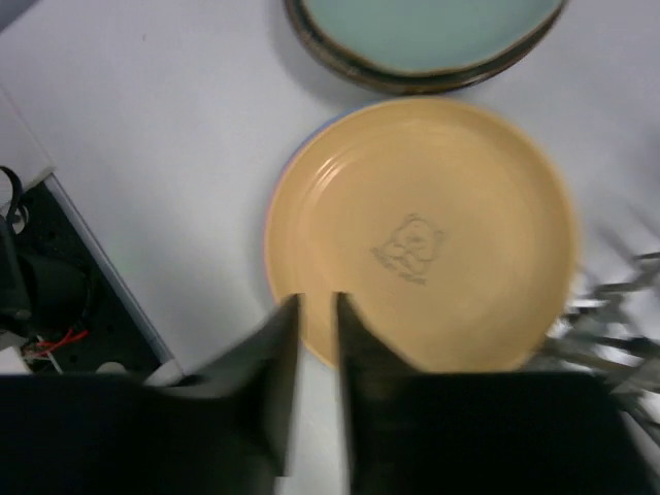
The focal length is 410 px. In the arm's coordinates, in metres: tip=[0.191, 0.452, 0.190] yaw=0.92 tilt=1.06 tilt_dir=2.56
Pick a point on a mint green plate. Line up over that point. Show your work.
Mint green plate: pixel (433, 26)
Spot straight below the gripper: (351, 314)
Gap right in the image: about 0.066 m
Gap up in the image: about 0.201 m
Image right, in the arm's axes = (cos(yaw), sin(yaw)) = (cos(0.92), sin(0.92)) = (0.606, 0.796)
Image up, in the arm's axes = (-sin(yaw), cos(yaw)) = (-0.796, 0.606)
Move = gap right * image right + gap up * image up = 0.066 * (0.606, 0.796) + 0.201 * (-0.796, 0.606) = (-0.120, 0.174) m
Target = tip + move = (0.191, 0.452) + (-0.120, 0.174) = (0.071, 0.626) m
Distance to move = sqrt((-0.120)^2 + 0.174^2) = 0.211 m
Lined up before the move (within 0.02 m)? 0.211 >= 0.02, so no
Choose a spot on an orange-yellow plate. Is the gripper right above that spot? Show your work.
Orange-yellow plate: pixel (433, 227)
Spot straight below the gripper: (351, 314)
Gap right in the image: about 0.063 m
Gap up in the image: about 0.061 m
Image right, in the arm's axes = (cos(yaw), sin(yaw)) = (cos(0.92), sin(0.92)) = (0.606, 0.796)
Image up, in the arm's axes = (-sin(yaw), cos(yaw)) = (-0.796, 0.606)
Move = gap right * image right + gap up * image up = 0.063 * (0.606, 0.796) + 0.061 * (-0.796, 0.606) = (-0.010, 0.087) m
Target = tip + move = (0.191, 0.452) + (-0.010, 0.087) = (0.181, 0.539) m
Distance to move = sqrt((-0.010)^2 + 0.087^2) = 0.088 m
Lined up (within 0.02 m)? 0.088 >= 0.02, so no
